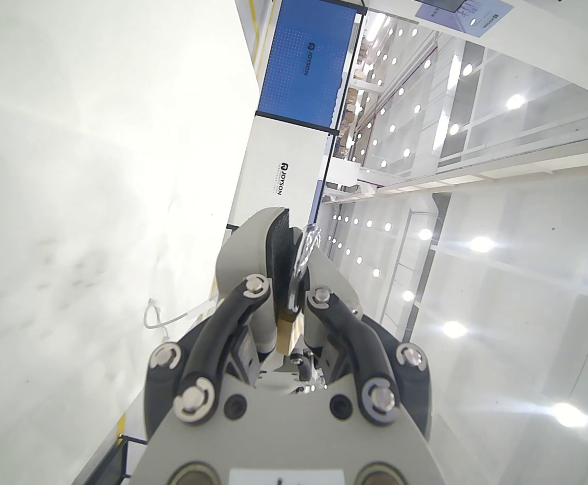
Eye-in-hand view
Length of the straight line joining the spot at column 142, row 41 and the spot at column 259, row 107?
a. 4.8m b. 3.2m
b
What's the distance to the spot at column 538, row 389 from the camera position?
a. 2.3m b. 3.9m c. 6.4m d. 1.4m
b
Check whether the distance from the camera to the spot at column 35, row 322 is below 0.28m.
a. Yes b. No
a
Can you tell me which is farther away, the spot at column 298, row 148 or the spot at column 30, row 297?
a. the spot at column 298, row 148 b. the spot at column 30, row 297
a
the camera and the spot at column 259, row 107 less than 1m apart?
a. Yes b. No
b
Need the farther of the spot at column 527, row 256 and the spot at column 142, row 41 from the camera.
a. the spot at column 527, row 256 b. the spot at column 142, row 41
a
